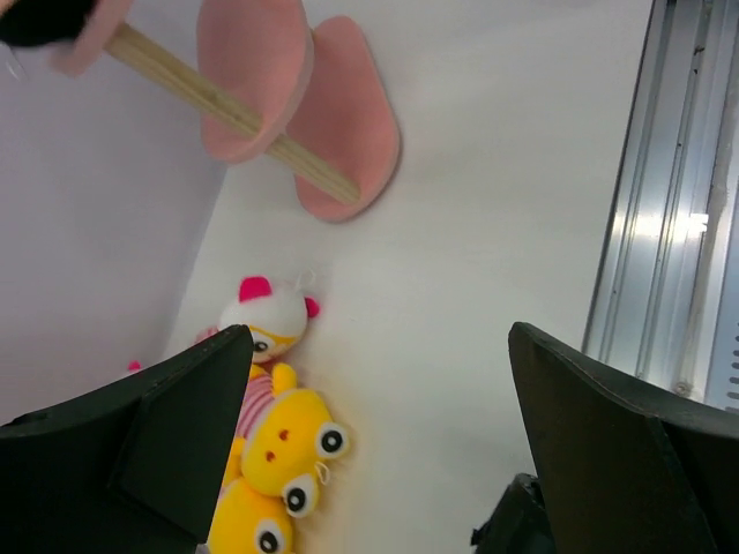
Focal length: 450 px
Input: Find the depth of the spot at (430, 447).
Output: about 46.2cm
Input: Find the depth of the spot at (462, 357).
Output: about 46.9cm
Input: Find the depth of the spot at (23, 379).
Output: about 69.3cm
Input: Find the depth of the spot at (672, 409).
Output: about 7.6cm
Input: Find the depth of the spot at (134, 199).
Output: about 78.2cm
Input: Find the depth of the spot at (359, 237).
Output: about 60.8cm
